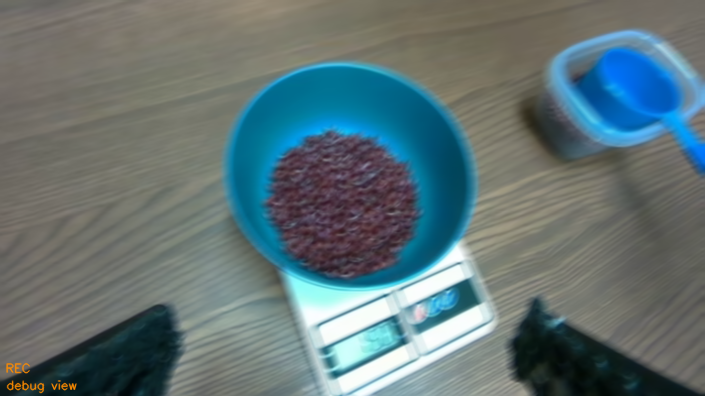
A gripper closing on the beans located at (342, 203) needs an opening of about 120 millimeters.
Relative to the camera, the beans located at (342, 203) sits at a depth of 274 millimeters.
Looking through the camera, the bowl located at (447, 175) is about 272 millimeters away.
